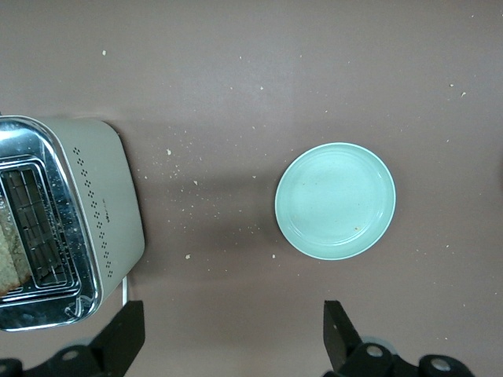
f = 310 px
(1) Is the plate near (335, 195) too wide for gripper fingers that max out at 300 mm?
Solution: no
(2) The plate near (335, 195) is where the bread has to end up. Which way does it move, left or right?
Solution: right
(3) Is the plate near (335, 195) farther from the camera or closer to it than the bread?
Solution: farther
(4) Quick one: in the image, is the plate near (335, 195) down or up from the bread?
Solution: up
